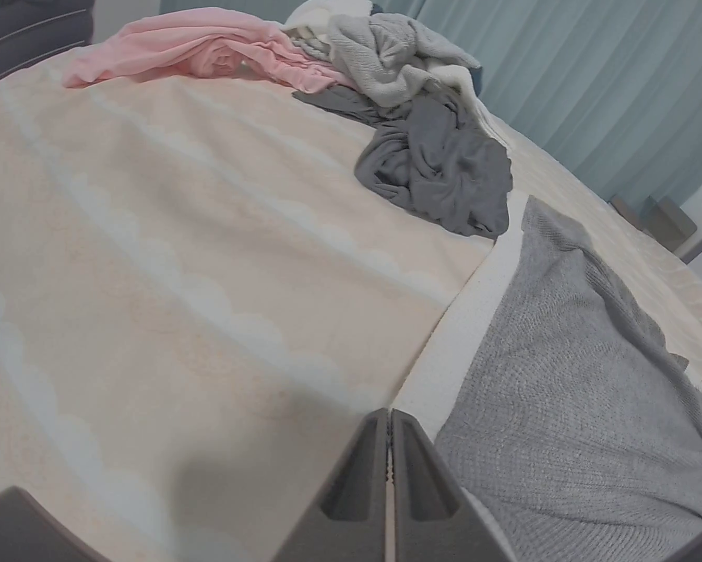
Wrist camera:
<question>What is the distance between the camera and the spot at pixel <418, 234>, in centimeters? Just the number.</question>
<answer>18.2</answer>
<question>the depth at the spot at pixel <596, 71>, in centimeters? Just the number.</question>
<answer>66.2</answer>
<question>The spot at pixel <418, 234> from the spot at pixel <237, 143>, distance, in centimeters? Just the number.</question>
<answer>15.1</answer>
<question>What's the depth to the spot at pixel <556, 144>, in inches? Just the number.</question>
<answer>37.9</answer>
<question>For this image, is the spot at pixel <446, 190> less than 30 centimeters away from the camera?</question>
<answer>Yes</answer>
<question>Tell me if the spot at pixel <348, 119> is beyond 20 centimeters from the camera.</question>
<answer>Yes</answer>
